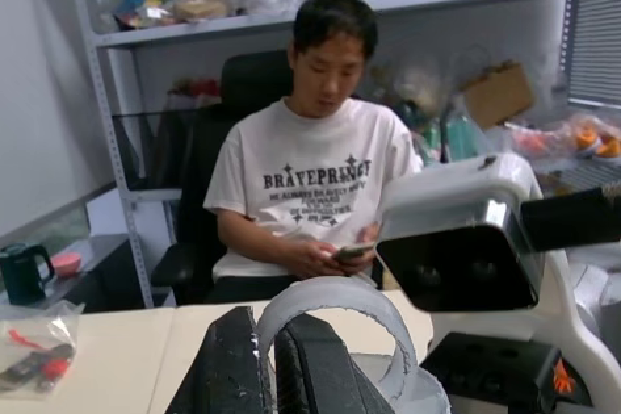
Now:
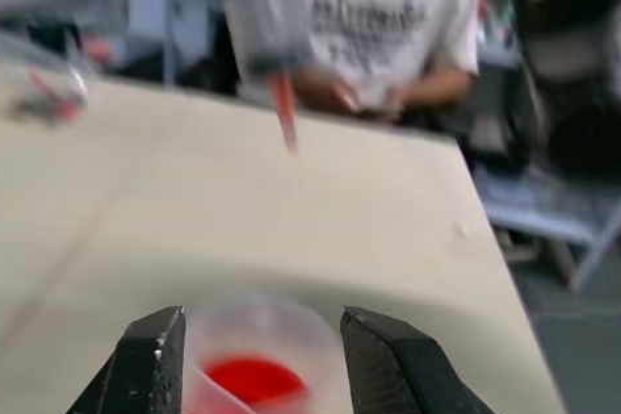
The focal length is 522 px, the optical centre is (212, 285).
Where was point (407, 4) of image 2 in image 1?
[348, 157]
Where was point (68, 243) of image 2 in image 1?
out of view
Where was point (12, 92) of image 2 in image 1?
out of view
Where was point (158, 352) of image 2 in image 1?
on the gripper
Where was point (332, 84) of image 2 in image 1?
[303, 242]
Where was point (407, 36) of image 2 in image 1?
[358, 181]
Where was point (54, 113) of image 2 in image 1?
[41, 372]
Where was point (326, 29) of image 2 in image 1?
[282, 197]
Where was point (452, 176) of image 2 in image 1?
hidden
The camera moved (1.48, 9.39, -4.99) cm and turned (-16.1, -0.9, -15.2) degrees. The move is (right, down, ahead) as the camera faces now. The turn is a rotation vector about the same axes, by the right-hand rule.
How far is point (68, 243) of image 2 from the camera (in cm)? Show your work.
In image 1: out of view, so can't triangulate
Estimated depth ≈ 43.9 cm
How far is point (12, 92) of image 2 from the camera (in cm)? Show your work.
In image 1: out of view, so can't triangulate
Estimated depth ≈ 63.1 cm
